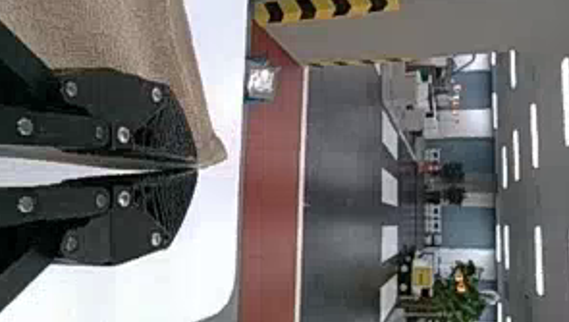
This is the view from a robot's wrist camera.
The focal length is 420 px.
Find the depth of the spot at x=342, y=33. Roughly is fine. Estimated at 249 cm.
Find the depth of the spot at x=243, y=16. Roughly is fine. Estimated at 52 cm.
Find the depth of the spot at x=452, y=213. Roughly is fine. Estimated at 1230 cm.
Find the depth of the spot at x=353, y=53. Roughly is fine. Estimated at 274 cm.
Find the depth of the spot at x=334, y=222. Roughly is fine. Estimated at 386 cm.
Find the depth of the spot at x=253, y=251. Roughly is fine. Estimated at 236 cm.
